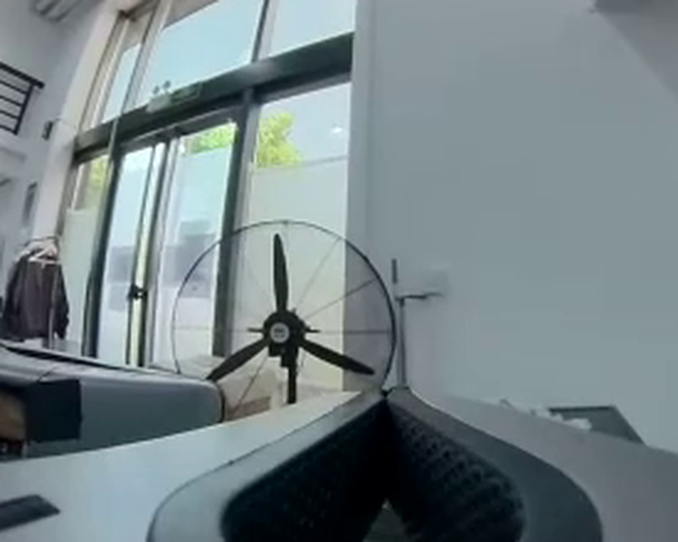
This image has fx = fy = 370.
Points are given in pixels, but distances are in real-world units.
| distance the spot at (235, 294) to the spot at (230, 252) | 0.25 meters |
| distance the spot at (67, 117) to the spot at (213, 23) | 1.85 meters |
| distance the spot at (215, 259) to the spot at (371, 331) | 1.28 meters |
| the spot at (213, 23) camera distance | 2.69 meters |
